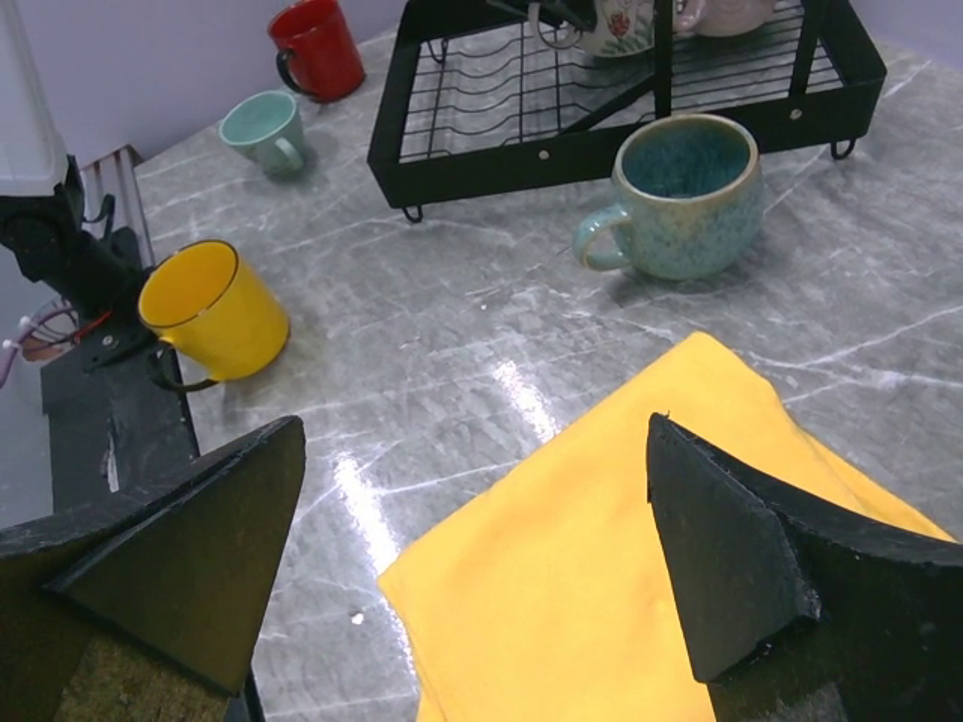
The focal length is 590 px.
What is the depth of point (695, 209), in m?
0.38
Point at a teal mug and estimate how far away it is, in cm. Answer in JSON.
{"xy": [683, 217], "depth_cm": 38.0}
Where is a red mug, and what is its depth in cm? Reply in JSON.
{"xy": [319, 60], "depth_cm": 67.5}
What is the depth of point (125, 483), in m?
0.47
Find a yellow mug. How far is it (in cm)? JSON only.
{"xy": [229, 339], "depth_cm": 45.9}
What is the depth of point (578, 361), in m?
0.43
